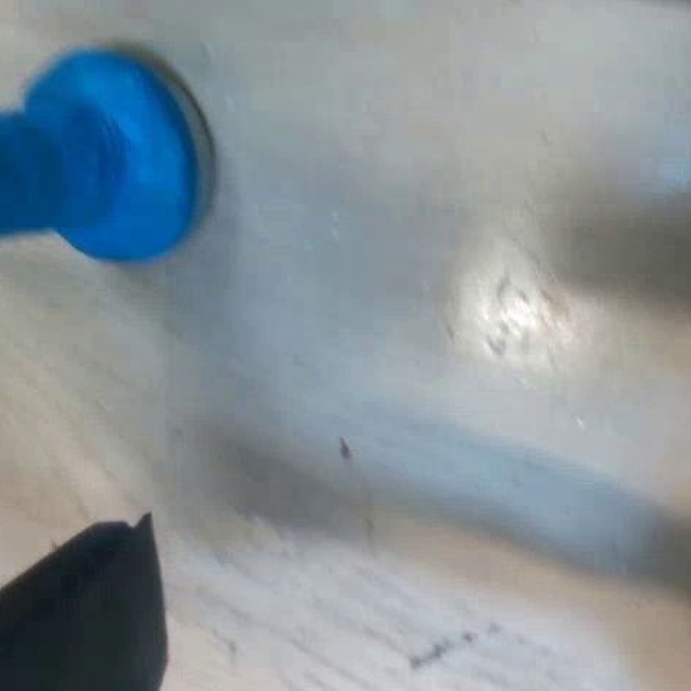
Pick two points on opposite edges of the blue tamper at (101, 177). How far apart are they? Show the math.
True size ≈ 4.9 cm
Edge pixels: (101, 51), (101, 258)
Apparent size = 258 - 51 = 207 px
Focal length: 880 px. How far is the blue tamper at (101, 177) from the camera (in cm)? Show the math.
Depth = focal length × true size / apparent size = 880 × 4.9 / 207 = 20.8 cm
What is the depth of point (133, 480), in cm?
26.3
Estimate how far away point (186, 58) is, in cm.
21.3
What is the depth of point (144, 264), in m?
0.237
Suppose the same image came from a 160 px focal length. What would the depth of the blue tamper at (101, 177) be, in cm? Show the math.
Depth = focal length × true size / apparent size = 160 × 4.9 / 207 = 3.8 cm
